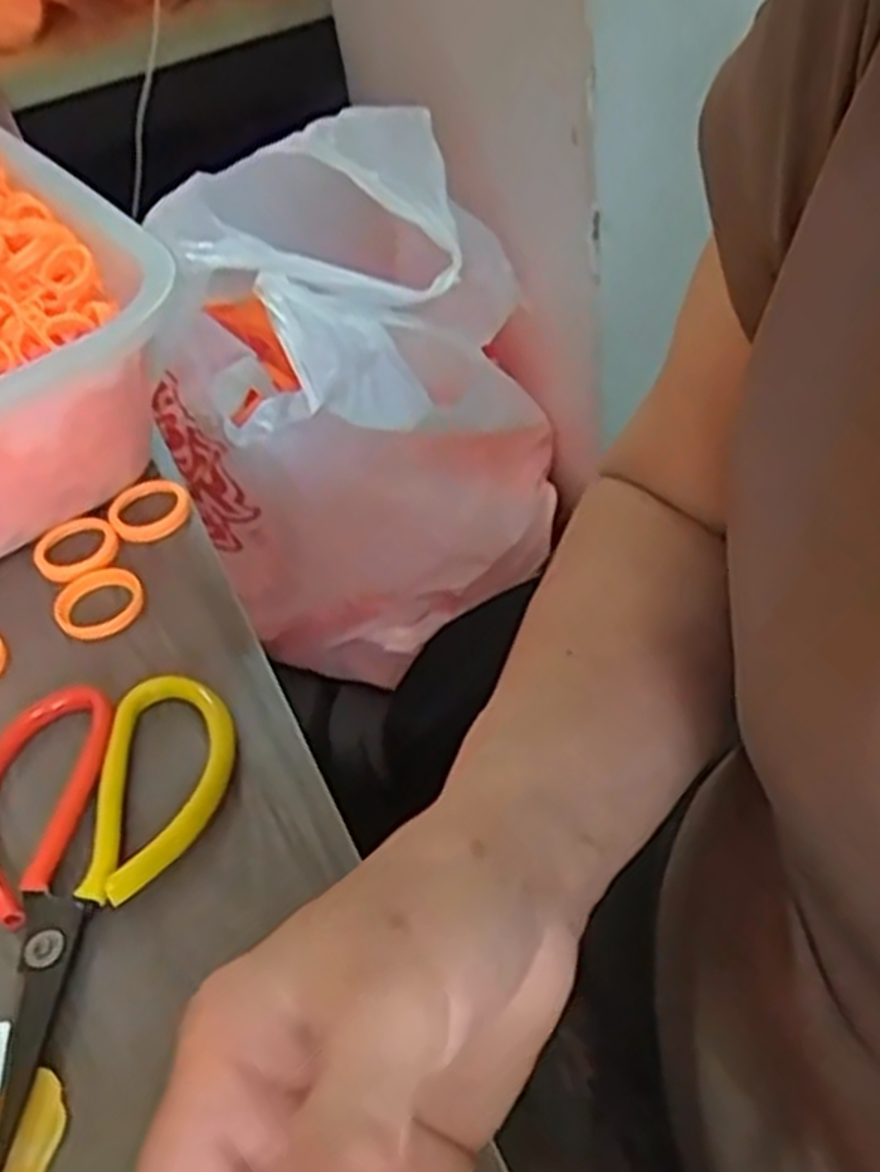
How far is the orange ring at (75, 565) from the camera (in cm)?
46.2
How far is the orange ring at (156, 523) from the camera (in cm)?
47.7
